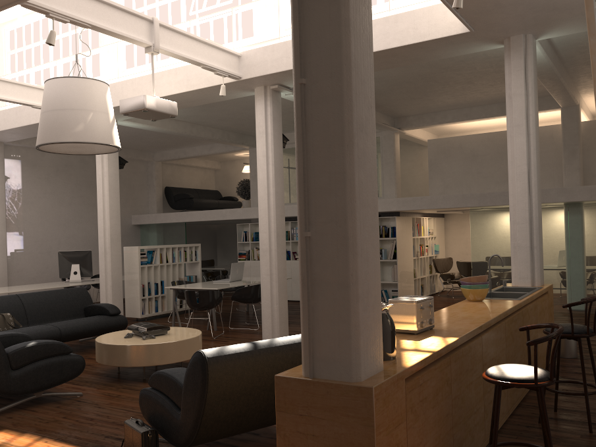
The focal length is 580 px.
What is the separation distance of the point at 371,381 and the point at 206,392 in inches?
69.3

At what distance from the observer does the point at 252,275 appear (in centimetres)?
1888

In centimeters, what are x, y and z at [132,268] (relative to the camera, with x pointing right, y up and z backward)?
(-418, -113, -1462)

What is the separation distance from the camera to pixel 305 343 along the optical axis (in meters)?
3.65

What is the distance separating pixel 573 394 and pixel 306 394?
366 centimetres

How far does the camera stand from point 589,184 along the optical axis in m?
14.8

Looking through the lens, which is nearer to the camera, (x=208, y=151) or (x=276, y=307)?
(x=276, y=307)

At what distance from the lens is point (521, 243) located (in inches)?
353

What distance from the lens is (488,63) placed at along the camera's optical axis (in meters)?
11.7

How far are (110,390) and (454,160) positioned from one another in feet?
38.6

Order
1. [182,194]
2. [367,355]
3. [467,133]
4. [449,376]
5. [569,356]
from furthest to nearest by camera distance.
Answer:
[182,194]
[467,133]
[569,356]
[449,376]
[367,355]

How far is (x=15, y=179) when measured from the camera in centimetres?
1734

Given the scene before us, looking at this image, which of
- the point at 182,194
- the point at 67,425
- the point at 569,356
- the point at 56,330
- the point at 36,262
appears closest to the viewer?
the point at 67,425

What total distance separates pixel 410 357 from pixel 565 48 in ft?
29.3

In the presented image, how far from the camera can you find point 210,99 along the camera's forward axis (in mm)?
12369

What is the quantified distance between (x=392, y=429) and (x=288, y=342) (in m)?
1.81

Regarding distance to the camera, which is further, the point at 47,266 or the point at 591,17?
the point at 47,266

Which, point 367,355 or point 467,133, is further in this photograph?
point 467,133

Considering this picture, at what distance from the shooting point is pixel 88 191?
19.6 m

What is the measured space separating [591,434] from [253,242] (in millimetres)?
14090

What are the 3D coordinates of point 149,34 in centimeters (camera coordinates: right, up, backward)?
(-227, 290, -896)

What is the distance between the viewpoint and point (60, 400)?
752cm

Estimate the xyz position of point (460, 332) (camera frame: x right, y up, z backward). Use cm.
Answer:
(141, -95, -511)
